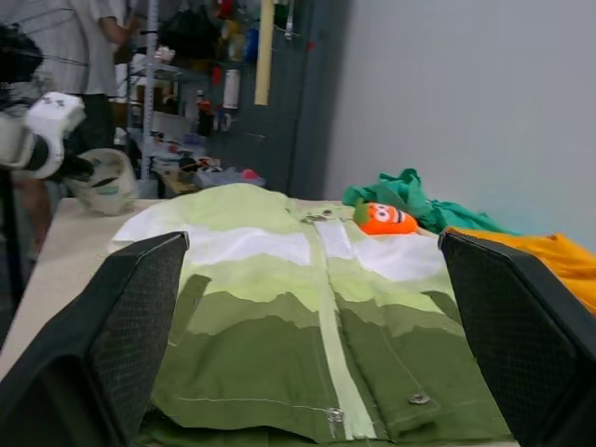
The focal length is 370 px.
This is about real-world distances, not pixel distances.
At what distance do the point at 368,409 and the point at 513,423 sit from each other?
0.629 ft

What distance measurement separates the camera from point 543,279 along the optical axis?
0.224ft

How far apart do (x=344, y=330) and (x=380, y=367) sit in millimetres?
55

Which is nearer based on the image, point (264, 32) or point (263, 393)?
point (263, 393)

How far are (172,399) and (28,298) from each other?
0.741 ft

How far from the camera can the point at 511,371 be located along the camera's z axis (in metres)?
0.071

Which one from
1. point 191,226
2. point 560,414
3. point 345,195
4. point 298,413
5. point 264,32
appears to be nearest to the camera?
point 560,414

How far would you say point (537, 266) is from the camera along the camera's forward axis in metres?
0.072

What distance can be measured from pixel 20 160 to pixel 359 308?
0.377 m

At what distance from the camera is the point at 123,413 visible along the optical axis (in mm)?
64

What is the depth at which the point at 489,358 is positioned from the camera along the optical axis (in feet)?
0.257

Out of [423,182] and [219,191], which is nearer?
[219,191]

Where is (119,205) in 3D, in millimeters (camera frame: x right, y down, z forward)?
(-254, -26, 532)

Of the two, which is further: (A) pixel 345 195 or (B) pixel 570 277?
(A) pixel 345 195

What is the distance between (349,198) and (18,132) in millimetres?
552

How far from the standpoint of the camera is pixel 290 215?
1.925ft

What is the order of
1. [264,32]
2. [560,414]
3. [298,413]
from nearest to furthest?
[560,414]
[298,413]
[264,32]

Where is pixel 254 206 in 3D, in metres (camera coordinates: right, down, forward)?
(-0.060, -0.025, 0.557)

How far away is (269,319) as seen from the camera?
1.012 ft

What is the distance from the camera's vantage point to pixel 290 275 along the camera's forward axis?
39.3 centimetres

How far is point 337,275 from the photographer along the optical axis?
1.398ft

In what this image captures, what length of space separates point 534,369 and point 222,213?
467 mm

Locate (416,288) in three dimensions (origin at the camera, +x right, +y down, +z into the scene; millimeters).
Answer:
(142, 75, 426)
